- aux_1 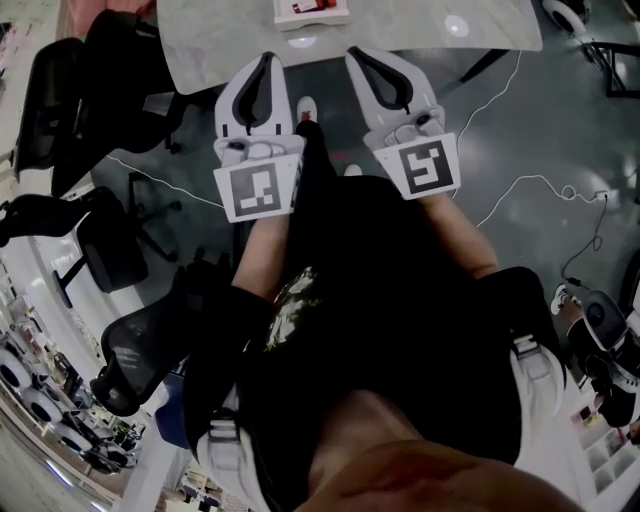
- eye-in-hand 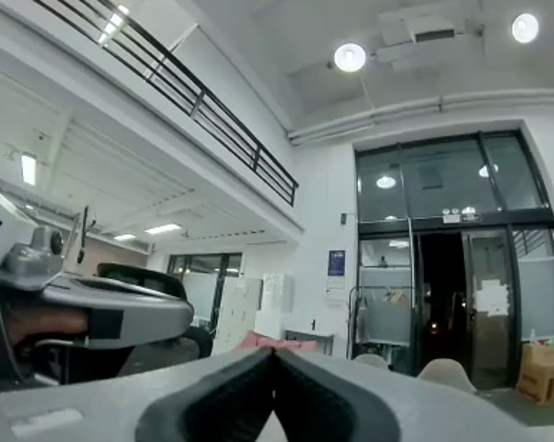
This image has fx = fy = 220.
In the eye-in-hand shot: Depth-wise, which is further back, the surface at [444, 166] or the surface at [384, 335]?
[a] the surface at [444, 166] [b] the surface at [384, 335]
a
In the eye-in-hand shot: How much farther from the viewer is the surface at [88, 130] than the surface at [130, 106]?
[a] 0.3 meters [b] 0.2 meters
a
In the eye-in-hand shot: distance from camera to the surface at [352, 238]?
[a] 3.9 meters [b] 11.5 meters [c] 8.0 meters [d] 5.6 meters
a
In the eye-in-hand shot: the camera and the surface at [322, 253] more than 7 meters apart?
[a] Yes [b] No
b
